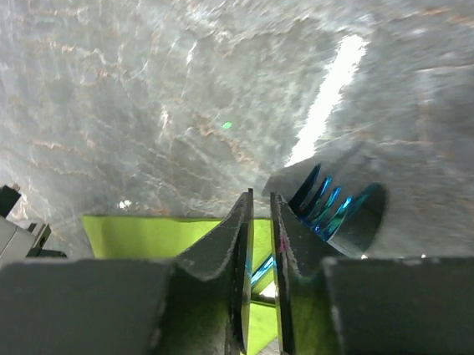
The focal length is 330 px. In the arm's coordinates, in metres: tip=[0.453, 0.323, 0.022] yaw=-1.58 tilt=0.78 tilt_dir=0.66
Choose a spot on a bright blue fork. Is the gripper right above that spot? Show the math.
Bright blue fork: pixel (328, 205)
Where the gripper would land: (270, 194)
Offset right in the picture ≈ 0.029 m
Offset up in the picture ≈ 0.001 m
Picture right, in the arm's axes = (cos(yaw), sin(yaw)) = (cos(-1.58), sin(-1.58)) = (-0.009, -1.000)
Picture up, in the arm's axes = (-sin(yaw), cos(yaw)) = (1.000, -0.009)
Move = offset right × picture right + offset up × picture up = 0.029 × (-0.009, -1.000) + 0.001 × (1.000, -0.009) = (0.001, -0.029) m
Target = tip + move = (0.453, 0.323) + (0.001, -0.029) = (0.454, 0.294) m
Distance to move = √(0.001² + (-0.029)²) = 0.029 m
Lined up (within 0.02 m)? 0.029 ≥ 0.02, so no
